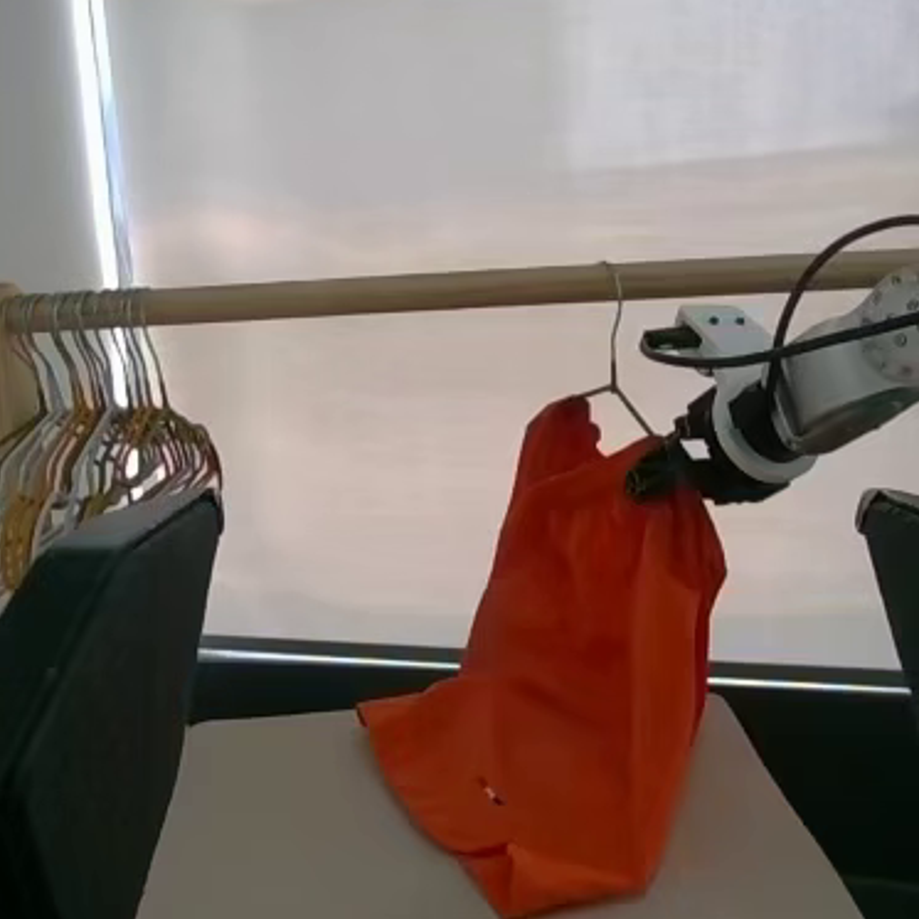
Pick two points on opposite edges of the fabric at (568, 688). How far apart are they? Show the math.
True size ~ 25.5 cm
Endpoints: (464, 864), (686, 491)
Size in the image = sqrt((686 - 464)**2 + (864 - 491)**2) = 434 px
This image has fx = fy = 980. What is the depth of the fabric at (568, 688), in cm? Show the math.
Depth = focal length * true size / size in the image = 980 * 25.5 / 434 = 57.6 cm
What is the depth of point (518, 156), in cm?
91.6
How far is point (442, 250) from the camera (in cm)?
94.7
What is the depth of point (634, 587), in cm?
60.2
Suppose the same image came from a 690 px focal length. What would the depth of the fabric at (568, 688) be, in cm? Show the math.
Depth = focal length * true size / size in the image = 690 * 25.5 / 434 = 40.5 cm
